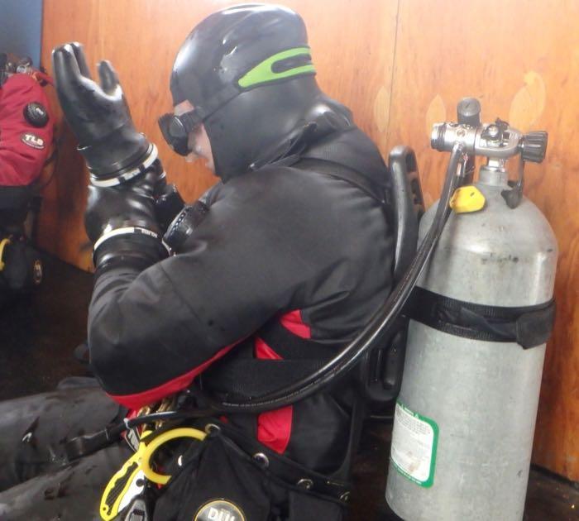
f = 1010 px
**Question:** Does the gap between the lens and the black neoprene hood seen at <246, 82> exceed 2 m? Reply YES or NO.
**Answer:** NO

**Question:** How far away does the black drysuit sleeve seen at <210, 288> sit from the point where this was shot? Measure in m. A rough figure will do.
**Answer:** 1.4

**Question:** The black drysuit sleeve seen at <210, 288> is how far from the black neoprene hood seen at <246, 82>? Measure in m. A rough figure will do.
**Answer:** 0.3

**Question:** Roughly how far is pixel <180, 363> from the black rubber hose seen at <370, 329> in the actual scene? Measure in m. A rough figure will do.
**Answer:** 0.3

**Question:** Estimate the distance between the camera and the black rubber hose seen at <370, 329>. Measure in m. A rough figure will do.
**Answer:** 1.4

**Question:** Camera-to-pixel <180, 363> range? Measure in m. A rough figure will do.
**Answer:** 1.4

